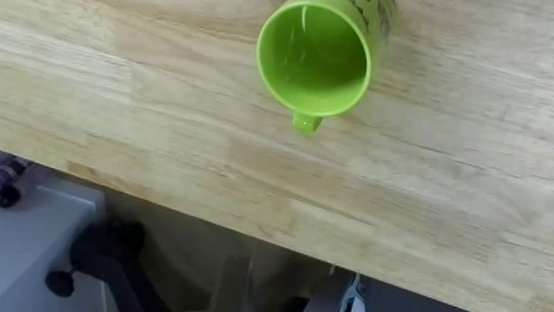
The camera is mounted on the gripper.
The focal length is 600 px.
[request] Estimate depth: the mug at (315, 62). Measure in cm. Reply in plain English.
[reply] The estimated depth of the mug at (315, 62) from the camera is 51.2 cm.
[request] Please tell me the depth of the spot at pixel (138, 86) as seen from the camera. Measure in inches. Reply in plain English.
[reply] From the lens, the spot at pixel (138, 86) is about 24.6 in away.
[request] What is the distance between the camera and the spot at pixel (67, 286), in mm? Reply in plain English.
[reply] Along the camera's viewing axis, the spot at pixel (67, 286) is 1603 mm out.
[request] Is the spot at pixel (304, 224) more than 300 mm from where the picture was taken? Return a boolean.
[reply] True
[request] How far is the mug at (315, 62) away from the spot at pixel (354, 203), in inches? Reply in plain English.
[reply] As the crow flies, the mug at (315, 62) to the spot at pixel (354, 203) is 6.4 in.
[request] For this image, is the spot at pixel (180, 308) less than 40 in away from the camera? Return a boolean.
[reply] False
